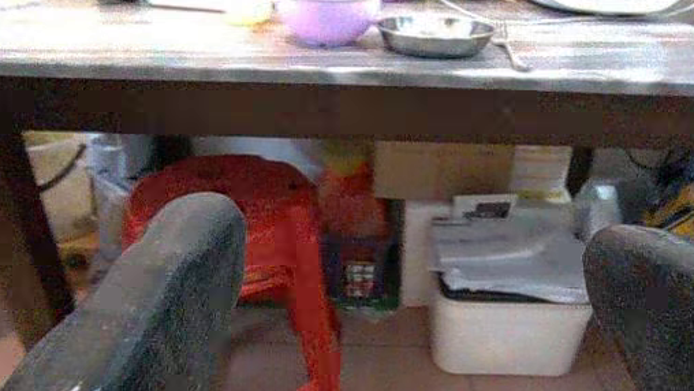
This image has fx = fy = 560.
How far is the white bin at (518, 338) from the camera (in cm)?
114.3
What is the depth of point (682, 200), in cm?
104.7
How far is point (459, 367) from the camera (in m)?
1.172
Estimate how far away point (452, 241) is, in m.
1.141
